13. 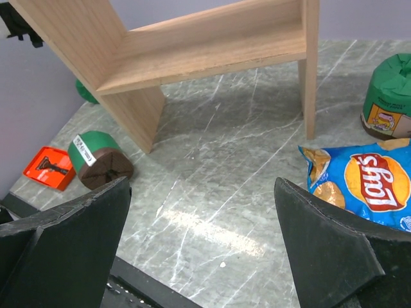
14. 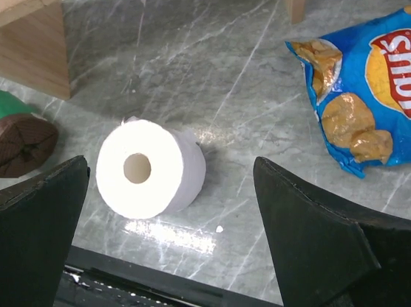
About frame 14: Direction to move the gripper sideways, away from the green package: right.
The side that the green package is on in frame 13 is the right.
